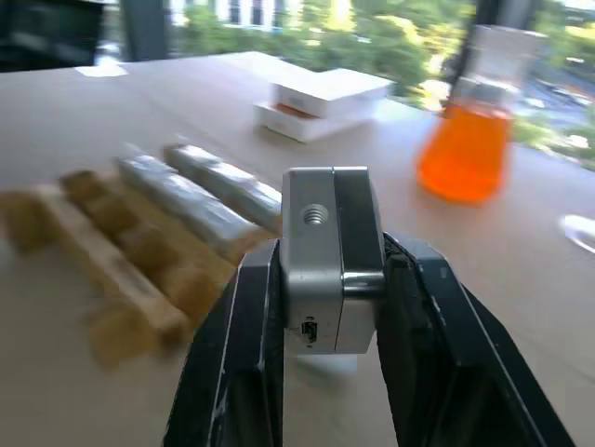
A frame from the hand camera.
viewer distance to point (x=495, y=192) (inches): 15.2
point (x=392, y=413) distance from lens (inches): 2.9
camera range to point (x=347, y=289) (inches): 3.1
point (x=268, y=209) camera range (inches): 10.4
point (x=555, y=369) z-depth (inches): 8.4
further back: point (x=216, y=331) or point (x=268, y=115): point (x=268, y=115)
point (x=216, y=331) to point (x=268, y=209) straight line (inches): 7.9
